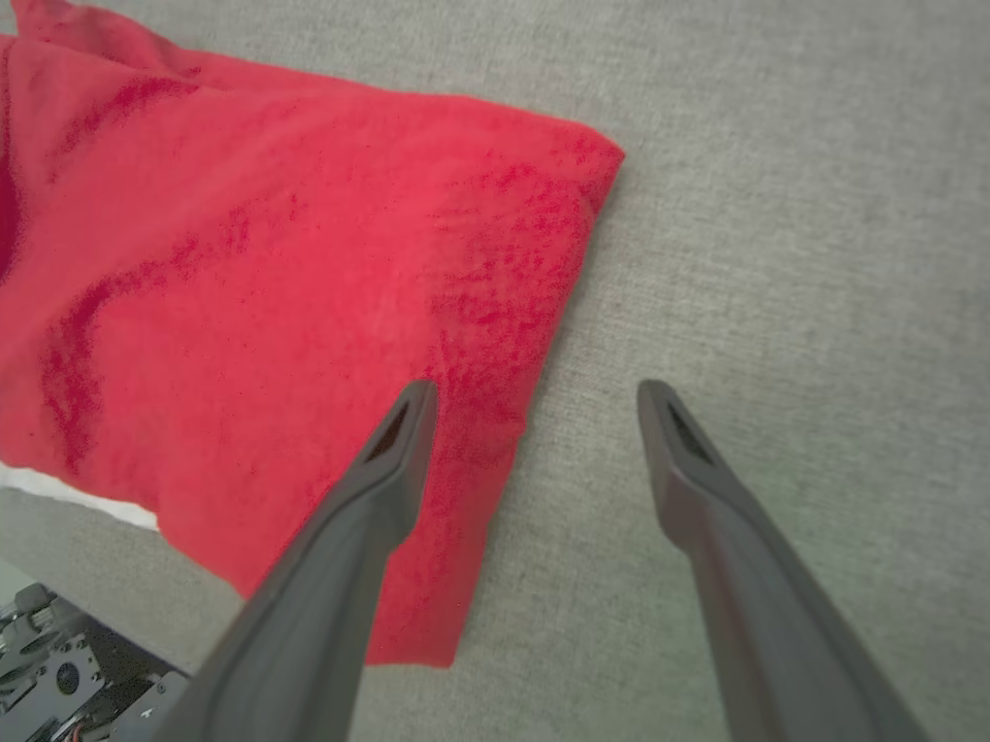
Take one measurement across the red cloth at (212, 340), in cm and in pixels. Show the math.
Real size: about 15.2 cm
Edges: (153, 516), (304, 72)
Apparent size = sqrt((304 - 153)^2 + (516 - 72)^2) = 469 px
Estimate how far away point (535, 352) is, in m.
0.139
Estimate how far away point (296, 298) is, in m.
0.144
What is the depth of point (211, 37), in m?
0.195
